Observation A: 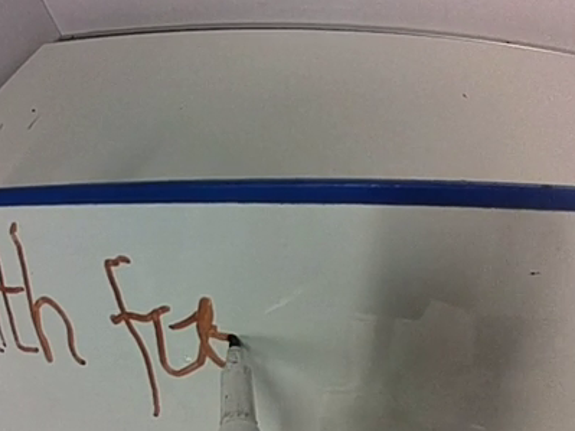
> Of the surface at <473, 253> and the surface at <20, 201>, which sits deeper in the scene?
surface at <20, 201>
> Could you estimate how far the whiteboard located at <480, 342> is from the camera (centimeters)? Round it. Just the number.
12
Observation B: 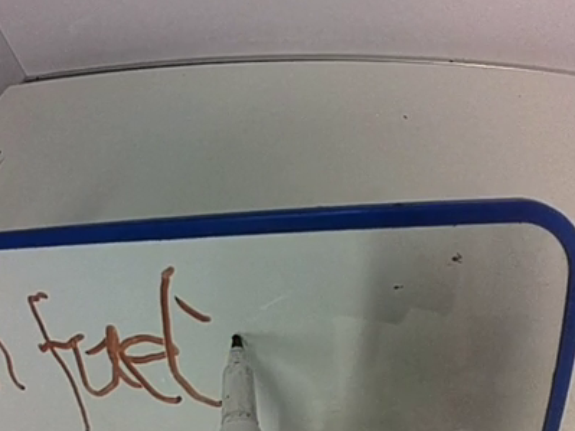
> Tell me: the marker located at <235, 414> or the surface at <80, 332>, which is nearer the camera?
marker located at <235, 414>
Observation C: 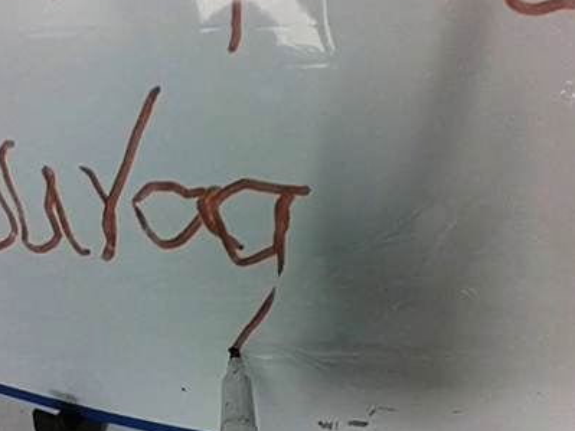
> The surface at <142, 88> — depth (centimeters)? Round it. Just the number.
11
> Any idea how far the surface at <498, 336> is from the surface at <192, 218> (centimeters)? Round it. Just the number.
9
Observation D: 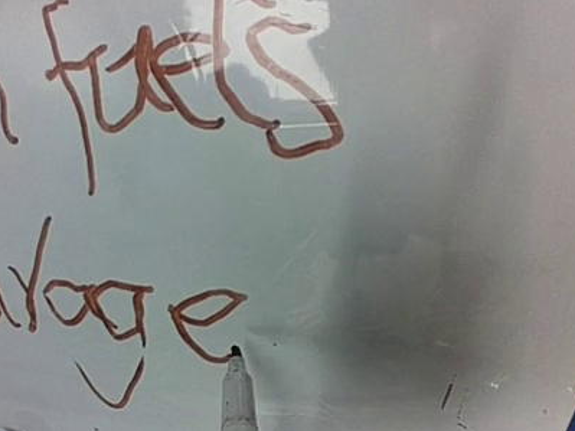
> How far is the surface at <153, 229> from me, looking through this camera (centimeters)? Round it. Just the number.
14
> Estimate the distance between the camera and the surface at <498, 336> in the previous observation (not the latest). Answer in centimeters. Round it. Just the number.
12
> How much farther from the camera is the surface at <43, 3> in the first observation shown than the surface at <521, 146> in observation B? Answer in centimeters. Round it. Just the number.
32
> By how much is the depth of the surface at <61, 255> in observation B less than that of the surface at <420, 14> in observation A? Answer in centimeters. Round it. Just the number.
40
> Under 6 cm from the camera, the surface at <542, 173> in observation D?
No
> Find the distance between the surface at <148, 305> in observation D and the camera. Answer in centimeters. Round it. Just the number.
15
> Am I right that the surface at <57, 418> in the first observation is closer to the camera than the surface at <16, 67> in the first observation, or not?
Yes
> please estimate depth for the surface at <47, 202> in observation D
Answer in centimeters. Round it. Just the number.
14
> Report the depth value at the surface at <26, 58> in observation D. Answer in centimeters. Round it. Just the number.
13
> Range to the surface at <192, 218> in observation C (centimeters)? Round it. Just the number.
12
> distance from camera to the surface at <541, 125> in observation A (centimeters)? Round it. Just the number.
40
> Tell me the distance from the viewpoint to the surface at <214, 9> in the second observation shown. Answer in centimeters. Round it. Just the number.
59
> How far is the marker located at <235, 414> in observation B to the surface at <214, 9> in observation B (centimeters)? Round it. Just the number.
58
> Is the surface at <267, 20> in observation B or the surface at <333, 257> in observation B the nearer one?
surface at <333, 257> in observation B
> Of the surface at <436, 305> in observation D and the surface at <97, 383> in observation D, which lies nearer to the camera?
surface at <436, 305> in observation D
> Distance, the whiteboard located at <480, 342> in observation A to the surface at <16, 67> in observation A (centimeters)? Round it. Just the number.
81
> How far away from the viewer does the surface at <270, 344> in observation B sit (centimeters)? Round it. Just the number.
14
